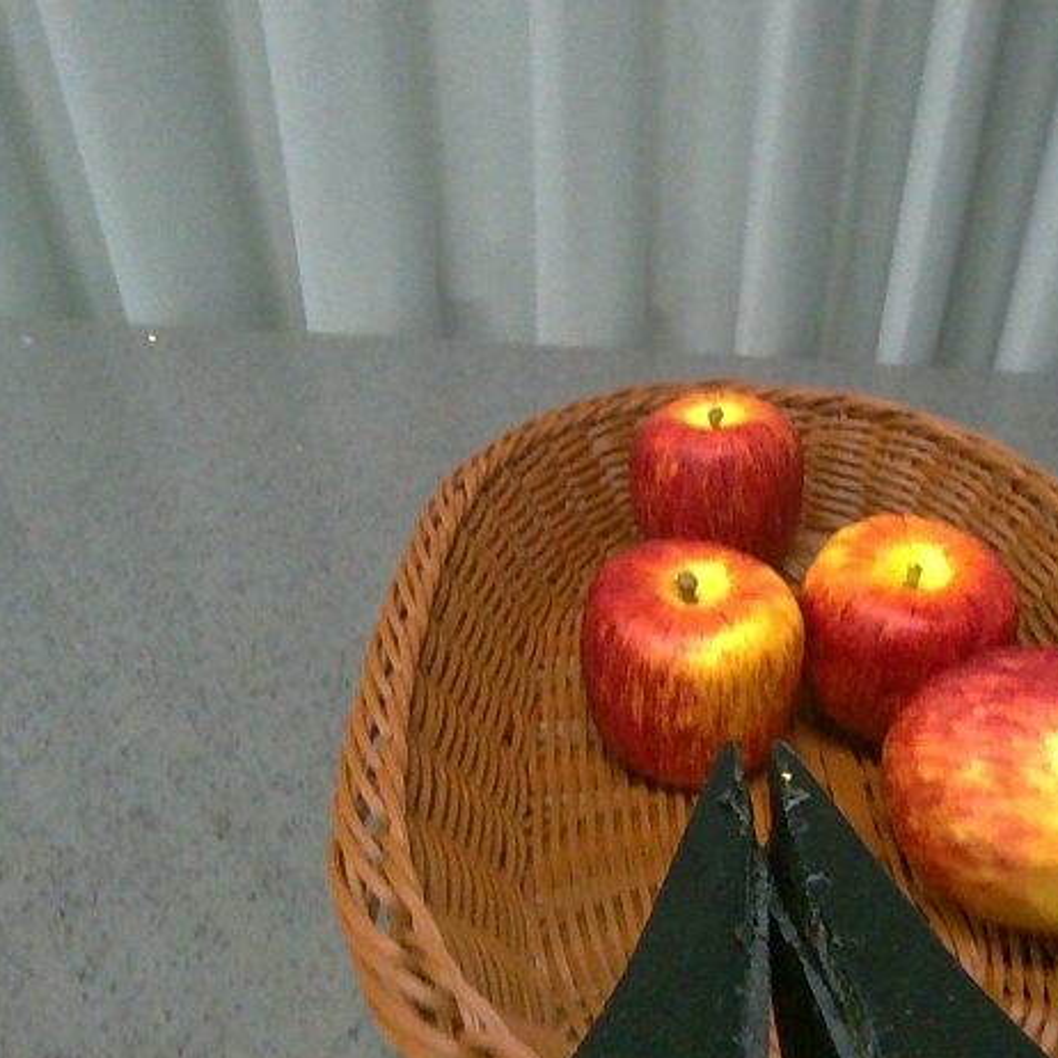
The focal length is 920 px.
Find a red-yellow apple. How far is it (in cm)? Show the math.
Pixel: (905, 594)
Edges: (806, 678), (981, 541)
Size in the image = √((981 − 806)² + (678 − 541)²) = 222 px
True size ≈ 7.0 cm
Distance from the camera = focal length × true size ÷ size in the image = 920 × 7.0 ÷ 222 = 29.0 cm
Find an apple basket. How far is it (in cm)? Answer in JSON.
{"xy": [498, 859], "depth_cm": 24.4}
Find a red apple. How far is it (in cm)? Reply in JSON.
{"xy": [1036, 766], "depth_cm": 21.0}
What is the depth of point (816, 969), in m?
0.07
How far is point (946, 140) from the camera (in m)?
0.56
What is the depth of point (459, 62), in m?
0.59
